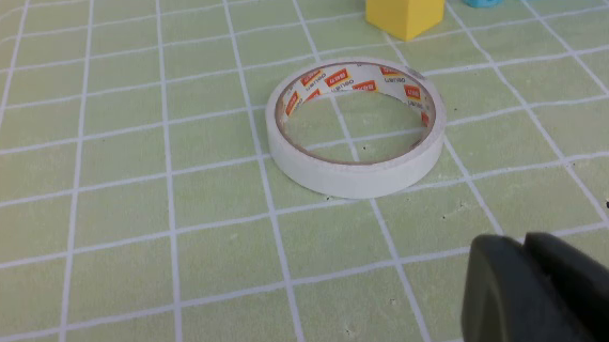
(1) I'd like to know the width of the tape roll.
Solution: ~9.0 cm.
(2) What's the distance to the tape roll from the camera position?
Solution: ~31.3 cm.
